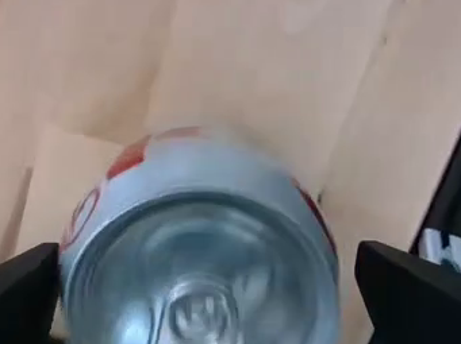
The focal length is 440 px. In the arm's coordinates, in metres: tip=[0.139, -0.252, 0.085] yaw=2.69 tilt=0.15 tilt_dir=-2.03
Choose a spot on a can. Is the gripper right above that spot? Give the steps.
Can: at (199, 298)
Spot straight below the gripper: (213, 263)
Error right in the picture ≈ -0.004 m
Error up in the picture ≈ 0.000 m
Picture right, in the arm's axes = (cos(yaw), sin(yaw)) = (cos(2.69), sin(2.69)) = (-0.900, 0.436)
Picture up, in the arm's axes = (-sin(yaw), cos(yaw)) = (-0.436, -0.900)
Move = error right × picture right + error up × picture up = -0.004 × (-0.900, 0.436) + 0.000 × (-0.436, -0.900) = (0.004, -0.002) m
New position = tip + move = (0.139, -0.252) + (0.004, -0.002) = (0.143, -0.254) m
Length of the move = √(0.004² + (-0.002)²) = 0.004 m
Lined up (within 0.02 m)? 0.004 < 0.02, so yes
